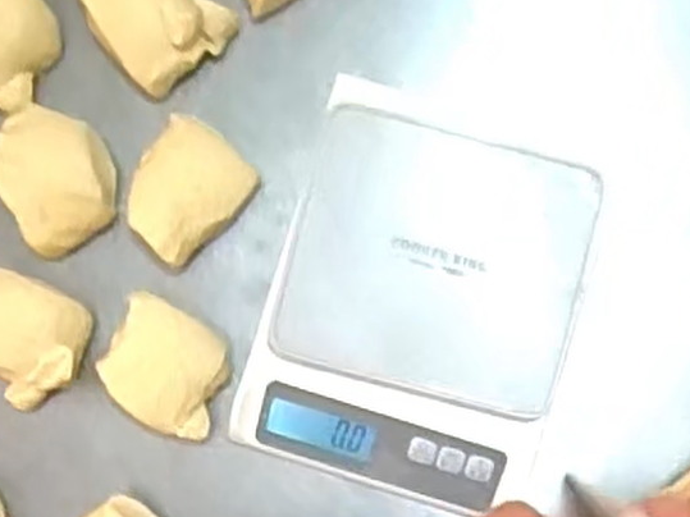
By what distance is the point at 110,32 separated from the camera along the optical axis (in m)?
0.514

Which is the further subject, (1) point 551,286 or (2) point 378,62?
(2) point 378,62

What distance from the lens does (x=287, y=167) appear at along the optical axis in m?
0.533

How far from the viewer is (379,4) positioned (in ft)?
1.778

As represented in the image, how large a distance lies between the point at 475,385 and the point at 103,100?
243 mm

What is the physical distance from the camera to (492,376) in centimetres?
48.3

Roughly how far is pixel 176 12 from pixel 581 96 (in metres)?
0.208

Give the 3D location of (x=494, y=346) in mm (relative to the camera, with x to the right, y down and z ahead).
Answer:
(72, 42, 482)

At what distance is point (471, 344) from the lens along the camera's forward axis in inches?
19.04

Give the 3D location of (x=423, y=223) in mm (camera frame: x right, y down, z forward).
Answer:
(37, -16, 483)

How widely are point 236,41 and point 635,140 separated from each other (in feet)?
0.687

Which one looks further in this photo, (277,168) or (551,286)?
(277,168)

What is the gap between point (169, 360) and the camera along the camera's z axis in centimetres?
48.9

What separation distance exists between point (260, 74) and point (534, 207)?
0.157 m

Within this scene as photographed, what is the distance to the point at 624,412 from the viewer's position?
0.506m

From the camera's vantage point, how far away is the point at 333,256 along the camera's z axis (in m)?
0.486

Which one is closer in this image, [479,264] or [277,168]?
[479,264]

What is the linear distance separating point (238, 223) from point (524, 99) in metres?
0.160

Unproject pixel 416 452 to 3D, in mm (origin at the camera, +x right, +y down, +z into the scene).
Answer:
(35, 95, 491)

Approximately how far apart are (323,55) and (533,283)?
16.0cm

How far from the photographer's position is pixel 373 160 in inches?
19.06
